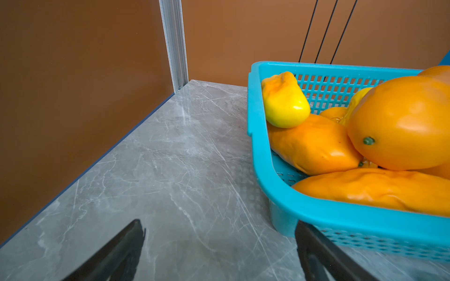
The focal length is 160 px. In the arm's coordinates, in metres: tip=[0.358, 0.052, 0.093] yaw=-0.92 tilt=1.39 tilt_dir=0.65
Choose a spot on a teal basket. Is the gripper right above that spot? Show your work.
Teal basket: pixel (405, 233)
Going straight down, the gripper lands at: (216, 272)
Offset right in the picture ~ 0.086 m
Offset up in the picture ~ -0.013 m, after correcting for the viewing angle (in raw pixels, the point is above the landing spot)
Picture right, in the arm's axes = (cos(yaw), sin(yaw)) = (cos(-0.92), sin(-0.92)) = (0.606, -0.796)
Picture up, in the arm's axes = (-sin(yaw), cos(yaw)) = (0.796, 0.606)
Move = offset right * picture right + offset up * picture up = 0.086 * (0.606, -0.796) + (-0.013) * (0.796, 0.606) = (0.042, -0.076) m
Target = tip + move = (0.358, 0.052) + (0.042, -0.076) = (0.400, -0.024) m
Length of the move = sqrt(0.042**2 + (-0.076)**2) = 0.087 m
Lined up (within 0.02 m)? 0.087 >= 0.02, so no
